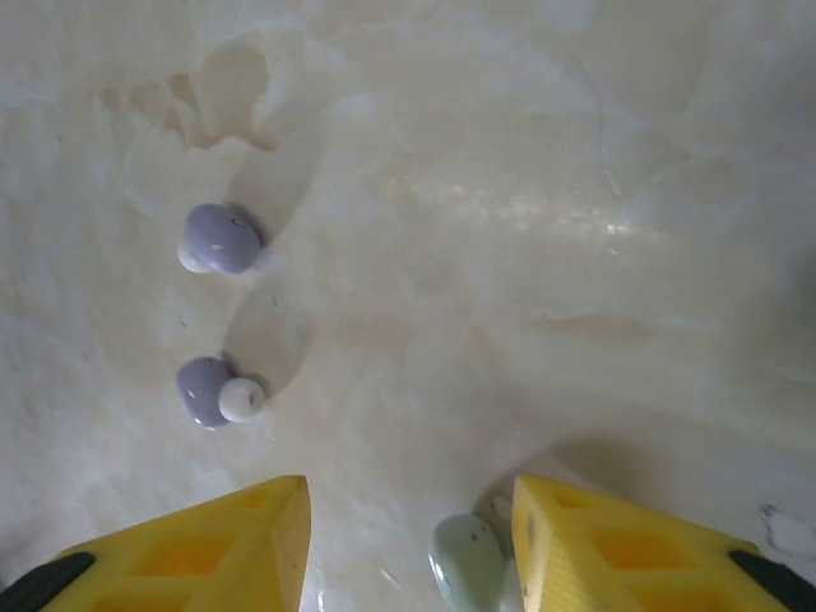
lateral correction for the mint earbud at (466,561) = Right.
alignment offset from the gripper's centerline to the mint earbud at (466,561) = 1.2 cm right; 2.4 cm down.
